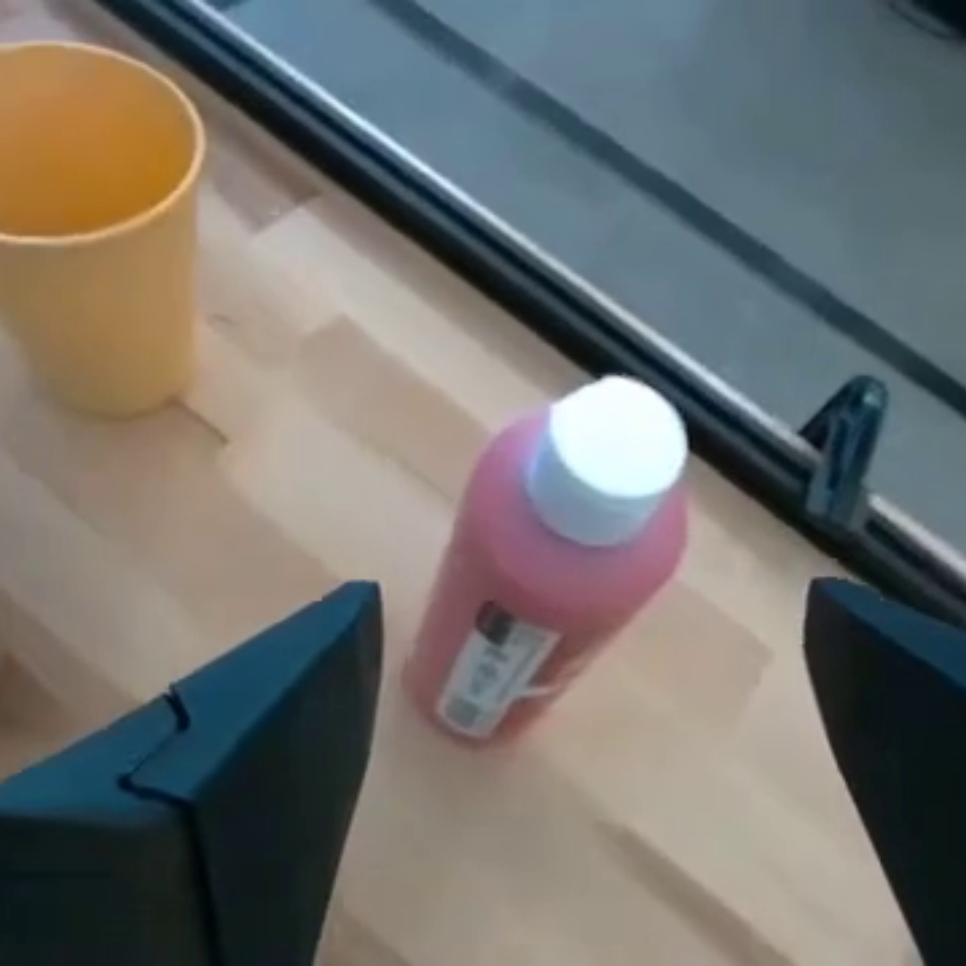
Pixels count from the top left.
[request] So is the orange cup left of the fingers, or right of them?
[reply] left
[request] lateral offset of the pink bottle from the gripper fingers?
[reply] 0.7 centimeters left
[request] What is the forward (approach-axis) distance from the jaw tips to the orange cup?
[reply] ~20.8 centimeters
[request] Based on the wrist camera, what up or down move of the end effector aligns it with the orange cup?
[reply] 3.5 centimeters up
